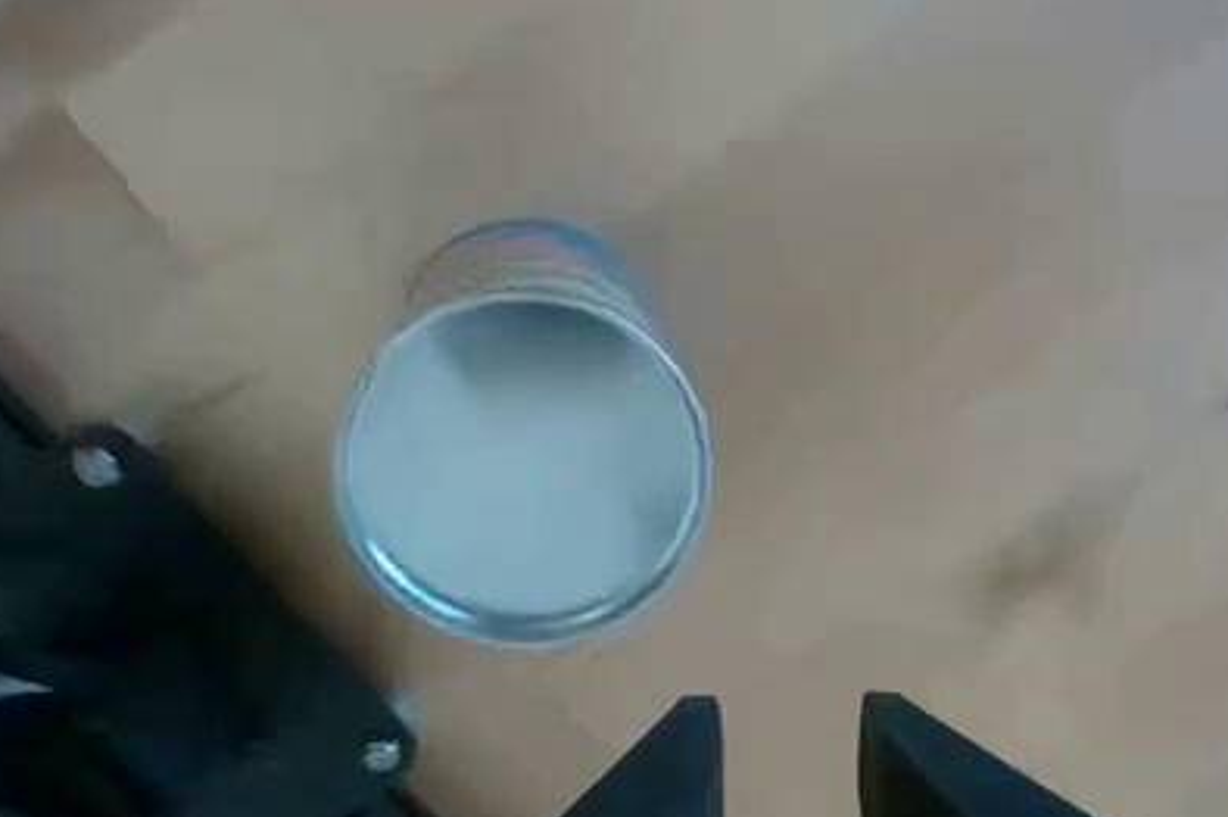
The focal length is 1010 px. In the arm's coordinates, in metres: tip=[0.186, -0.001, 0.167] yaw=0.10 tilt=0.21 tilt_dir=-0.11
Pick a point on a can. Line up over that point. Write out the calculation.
Can: at (522, 469)
Spot straight below the gripper: (646, 488)
Gap right in the image ≈ -0.024 m
Gap up in the image ≈ 0.004 m
Image right, in the arm's axes = (cos(yaw), sin(yaw)) = (cos(0.10), sin(0.10)) = (0.995, 0.100)
Image up, in the arm's axes = (-sin(yaw), cos(yaw)) = (-0.100, 0.995)
Move = gap right × image right + gap up × image up = -0.024 × (0.995, 0.100) + 0.004 × (-0.100, 0.995) = (-0.024, 0.002) m
New position = tip + move = (0.186, -0.001) + (-0.024, 0.002) = (0.162, 0.001) m
Length of the move = √((-0.024)² + 0.002²) = 0.024 m
Already lined up (within 0.02 m)? 0.024 ≥ 0.02, so no
